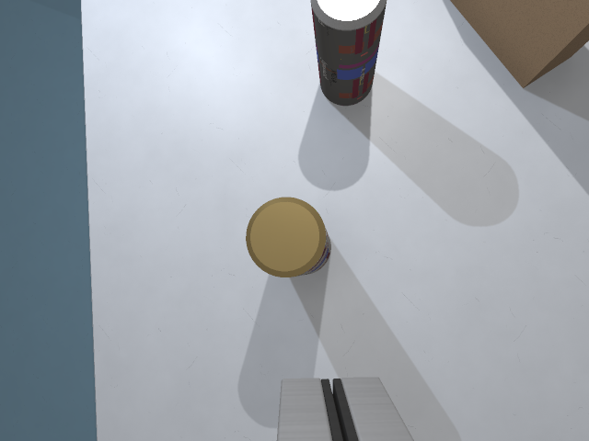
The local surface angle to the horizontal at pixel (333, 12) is 1 degree.
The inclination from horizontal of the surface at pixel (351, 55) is 90 degrees.
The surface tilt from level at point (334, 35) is 90 degrees.
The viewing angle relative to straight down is 10 degrees.
